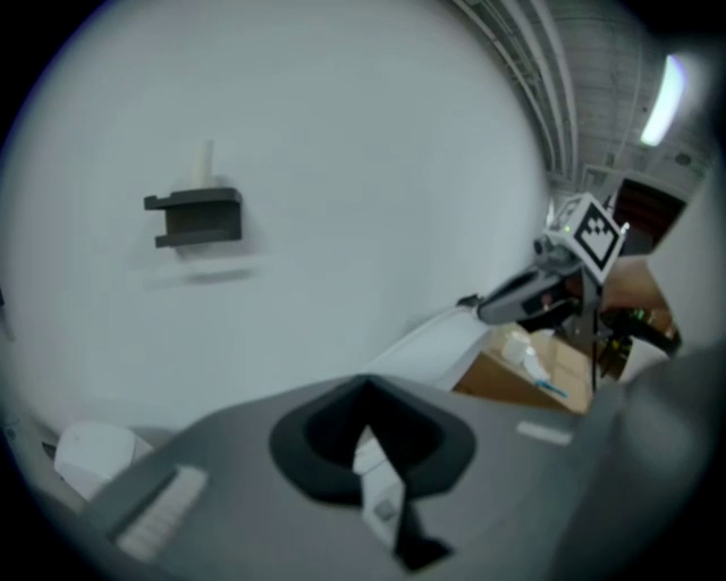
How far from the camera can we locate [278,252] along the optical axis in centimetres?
37.5

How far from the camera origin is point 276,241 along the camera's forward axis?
0.363 metres

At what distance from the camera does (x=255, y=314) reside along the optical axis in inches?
15.47

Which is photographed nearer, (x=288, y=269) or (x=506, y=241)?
(x=288, y=269)

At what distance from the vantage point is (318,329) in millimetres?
509

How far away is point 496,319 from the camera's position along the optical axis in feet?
0.571

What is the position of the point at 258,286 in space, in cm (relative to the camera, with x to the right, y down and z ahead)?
(-25.8, -1.3, 37.5)

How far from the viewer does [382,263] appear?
1.799ft

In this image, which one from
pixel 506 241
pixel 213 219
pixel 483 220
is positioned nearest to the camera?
pixel 213 219

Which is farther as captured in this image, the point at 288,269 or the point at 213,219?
the point at 288,269

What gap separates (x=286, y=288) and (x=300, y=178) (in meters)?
0.270

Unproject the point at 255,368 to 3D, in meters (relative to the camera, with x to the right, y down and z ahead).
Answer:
(-0.326, 0.230, 0.436)

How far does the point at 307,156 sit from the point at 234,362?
57.2 cm

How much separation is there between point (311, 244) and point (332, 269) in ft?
0.301

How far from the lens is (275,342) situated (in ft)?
1.462

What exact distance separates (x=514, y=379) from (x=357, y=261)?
27.65 inches

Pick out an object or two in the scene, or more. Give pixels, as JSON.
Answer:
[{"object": "lid", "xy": [437, 340]}]

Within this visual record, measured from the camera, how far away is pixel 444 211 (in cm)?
61.5
